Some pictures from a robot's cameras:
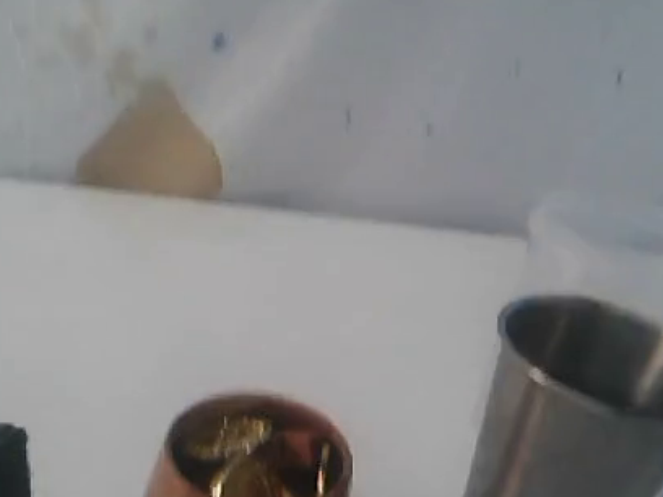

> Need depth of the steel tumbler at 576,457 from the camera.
0.280 m.
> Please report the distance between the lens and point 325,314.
0.532 m.
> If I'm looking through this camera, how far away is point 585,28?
0.657 m.
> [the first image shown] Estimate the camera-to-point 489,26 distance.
0.643 m.
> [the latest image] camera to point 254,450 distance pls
0.295 m.
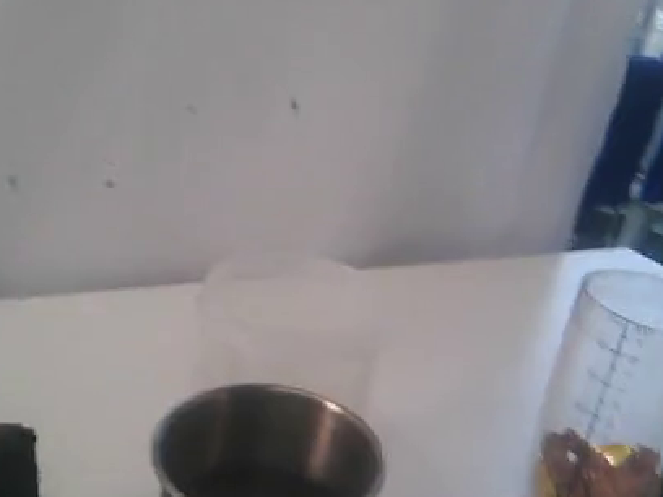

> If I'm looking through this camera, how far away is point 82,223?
0.650 m.
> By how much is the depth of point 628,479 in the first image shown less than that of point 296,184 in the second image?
0.458 m.
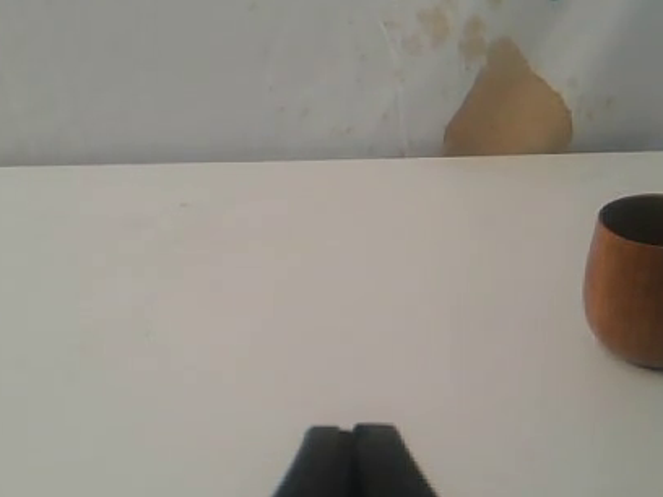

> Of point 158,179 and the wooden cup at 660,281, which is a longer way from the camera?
Point 158,179.
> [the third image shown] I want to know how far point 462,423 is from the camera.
0.395 m.
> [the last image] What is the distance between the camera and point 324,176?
0.703 m.
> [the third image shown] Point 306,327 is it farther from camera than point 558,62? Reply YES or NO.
NO.
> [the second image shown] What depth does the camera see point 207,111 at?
0.666 m.
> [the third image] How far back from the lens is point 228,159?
0.761 m.
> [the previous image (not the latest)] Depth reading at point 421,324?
0.702 m.
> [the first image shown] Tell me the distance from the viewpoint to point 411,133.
0.673 m.
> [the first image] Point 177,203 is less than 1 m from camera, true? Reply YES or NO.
YES.
